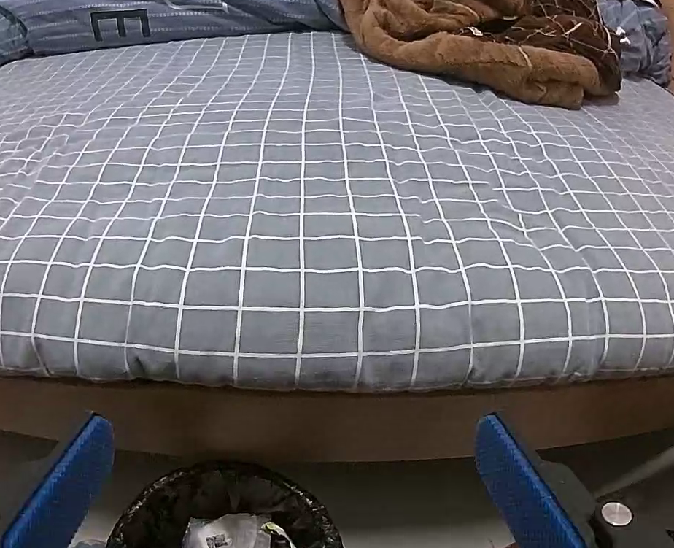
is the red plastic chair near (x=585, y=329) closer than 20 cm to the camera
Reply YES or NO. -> I don't see a red plastic chair.
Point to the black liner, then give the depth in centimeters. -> (x=142, y=538), 45.5 cm
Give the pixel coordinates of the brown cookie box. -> I don't see the brown cookie box anywhere in the frame.
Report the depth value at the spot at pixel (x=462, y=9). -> about 78.0 cm
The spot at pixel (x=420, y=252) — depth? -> about 40.6 cm
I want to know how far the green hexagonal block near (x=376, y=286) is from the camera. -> The camera can't see the green hexagonal block from here.
